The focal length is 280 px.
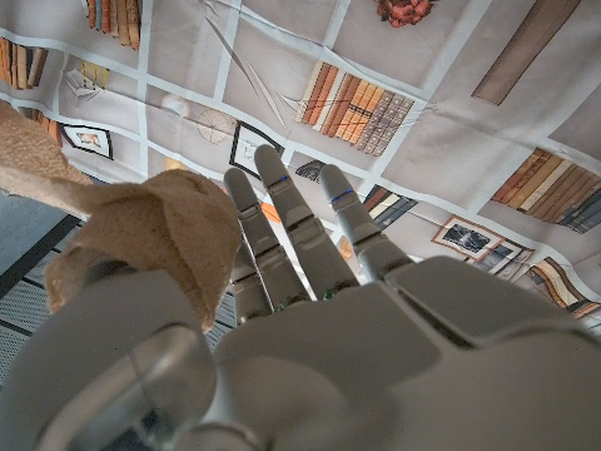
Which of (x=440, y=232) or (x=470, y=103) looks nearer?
(x=470, y=103)

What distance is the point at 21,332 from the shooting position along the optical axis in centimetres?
101.4

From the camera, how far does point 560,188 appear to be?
611 millimetres

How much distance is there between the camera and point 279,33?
1.570ft

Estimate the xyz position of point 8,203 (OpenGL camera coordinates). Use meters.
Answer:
(-1.244, 0.087, -0.998)

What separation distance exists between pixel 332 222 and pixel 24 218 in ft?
4.71

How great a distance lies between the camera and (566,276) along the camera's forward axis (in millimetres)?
706

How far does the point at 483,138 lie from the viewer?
56.4 centimetres

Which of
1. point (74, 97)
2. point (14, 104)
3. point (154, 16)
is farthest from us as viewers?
point (14, 104)

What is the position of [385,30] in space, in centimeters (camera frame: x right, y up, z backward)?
(12.9, 28.6, -48.1)

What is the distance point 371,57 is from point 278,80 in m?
0.16

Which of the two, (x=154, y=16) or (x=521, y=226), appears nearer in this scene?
(x=154, y=16)

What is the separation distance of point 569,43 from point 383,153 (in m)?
0.27

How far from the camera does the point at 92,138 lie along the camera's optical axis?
60.8cm

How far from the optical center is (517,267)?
0.71 m

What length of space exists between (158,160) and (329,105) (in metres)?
0.41

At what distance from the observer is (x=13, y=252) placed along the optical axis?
44.16 inches

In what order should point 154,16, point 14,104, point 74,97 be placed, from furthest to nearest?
point 14,104
point 74,97
point 154,16

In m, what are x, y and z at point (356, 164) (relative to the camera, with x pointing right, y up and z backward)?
(0.109, 0.115, -0.606)

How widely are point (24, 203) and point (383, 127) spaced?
150.7 centimetres

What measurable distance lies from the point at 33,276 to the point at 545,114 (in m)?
1.87

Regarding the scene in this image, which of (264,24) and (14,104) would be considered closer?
(264,24)

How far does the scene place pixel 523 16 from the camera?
0.47m
